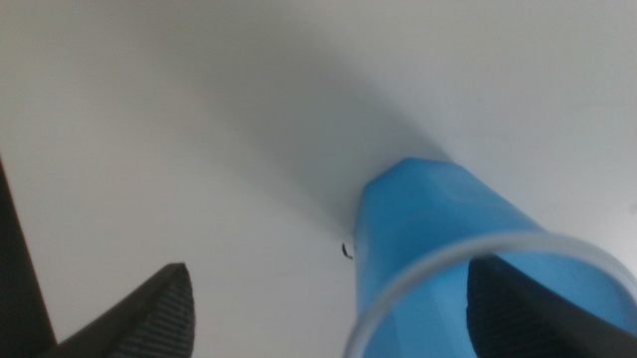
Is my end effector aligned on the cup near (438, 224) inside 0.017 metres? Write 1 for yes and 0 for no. 0
